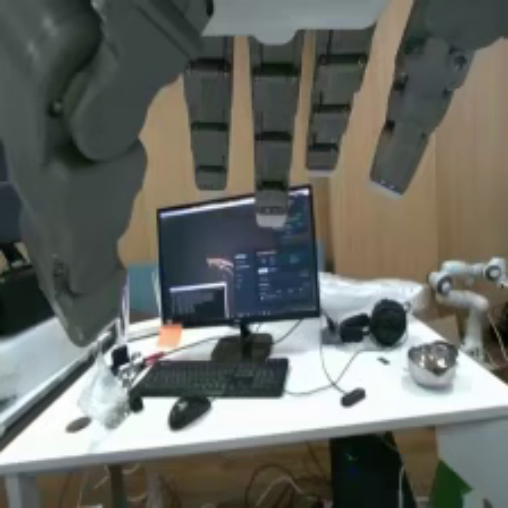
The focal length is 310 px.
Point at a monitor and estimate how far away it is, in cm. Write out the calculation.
Location: (218, 266)
Edges: (162, 278), (316, 268)
Span in pixels = sqrt((316 - 162)^2 + (278 - 268)^2) = 154 px
Actual span: about 53.6 cm
Distance from the camera = focal length * actual span / span in pixels = 310 * 53.6 / 154 = 107.9 cm
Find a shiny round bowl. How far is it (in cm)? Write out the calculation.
Location: (432, 366)
Edges: (409, 363), (456, 363)
Span in pixels = 456 - 409 = 47 px
Actual span: about 10.9 cm
Distance from the camera = focal length * actual span / span in pixels = 310 * 10.9 / 47 = 71.9 cm
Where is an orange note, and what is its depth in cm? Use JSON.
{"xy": [171, 336], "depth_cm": 107.0}
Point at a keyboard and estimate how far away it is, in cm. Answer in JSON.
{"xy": [243, 379], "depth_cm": 87.7}
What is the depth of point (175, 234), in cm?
109.9
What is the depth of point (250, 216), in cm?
105.9
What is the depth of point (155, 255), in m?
2.919
